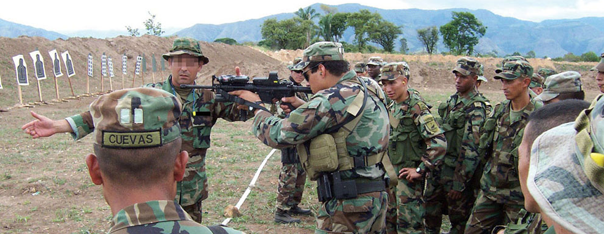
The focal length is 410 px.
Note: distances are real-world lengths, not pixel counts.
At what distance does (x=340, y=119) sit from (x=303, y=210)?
10.5 ft

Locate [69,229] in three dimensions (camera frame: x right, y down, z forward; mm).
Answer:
(-2928, 1414, 5145)

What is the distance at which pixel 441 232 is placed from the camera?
5257mm

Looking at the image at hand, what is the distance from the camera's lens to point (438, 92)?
24.2m

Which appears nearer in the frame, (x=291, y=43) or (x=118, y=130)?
(x=118, y=130)

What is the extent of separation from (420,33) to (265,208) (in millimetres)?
79681

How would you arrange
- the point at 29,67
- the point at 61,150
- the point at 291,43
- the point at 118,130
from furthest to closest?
1. the point at 291,43
2. the point at 29,67
3. the point at 61,150
4. the point at 118,130

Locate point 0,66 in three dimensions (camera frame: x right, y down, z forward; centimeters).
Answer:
(-1629, -275, 2203)

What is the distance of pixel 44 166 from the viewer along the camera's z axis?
7.93 m

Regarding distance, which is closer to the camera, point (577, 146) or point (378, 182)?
point (577, 146)

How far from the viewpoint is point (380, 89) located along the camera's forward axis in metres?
3.32

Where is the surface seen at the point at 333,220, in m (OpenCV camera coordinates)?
(0.23, 0.76, 3.03)

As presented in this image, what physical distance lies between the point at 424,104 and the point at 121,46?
3209 cm

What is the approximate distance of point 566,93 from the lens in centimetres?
404

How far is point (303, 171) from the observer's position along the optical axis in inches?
221

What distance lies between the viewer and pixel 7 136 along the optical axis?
10.6 m

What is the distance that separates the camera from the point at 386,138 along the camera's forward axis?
10.2ft

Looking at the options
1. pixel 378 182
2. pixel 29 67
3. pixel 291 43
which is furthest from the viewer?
pixel 291 43

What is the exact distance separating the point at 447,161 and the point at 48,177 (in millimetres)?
6684

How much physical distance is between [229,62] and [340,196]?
32.4 metres

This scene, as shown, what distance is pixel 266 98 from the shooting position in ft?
11.6

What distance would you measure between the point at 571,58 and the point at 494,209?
57993 millimetres

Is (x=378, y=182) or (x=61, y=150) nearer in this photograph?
(x=378, y=182)
